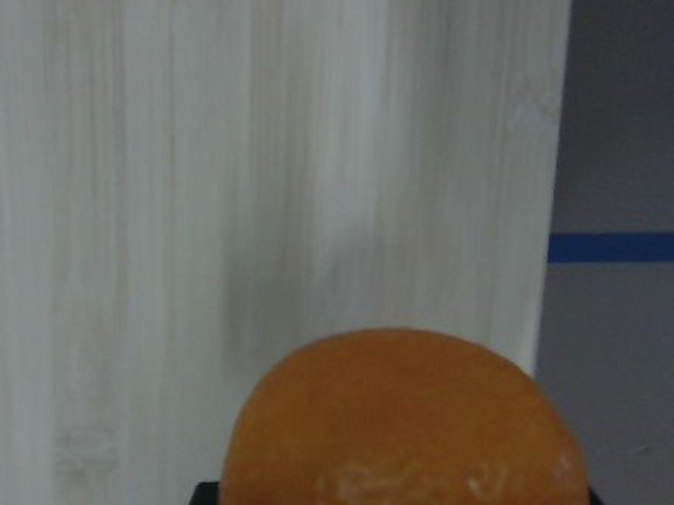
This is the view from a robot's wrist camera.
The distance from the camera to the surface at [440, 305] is 8.5 inches.
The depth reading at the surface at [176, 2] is 7.4 inches.
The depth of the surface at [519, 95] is 7.8 inches.
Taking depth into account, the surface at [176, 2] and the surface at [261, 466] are 4.9 inches apart.
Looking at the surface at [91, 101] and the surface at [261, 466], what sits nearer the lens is the surface at [261, 466].
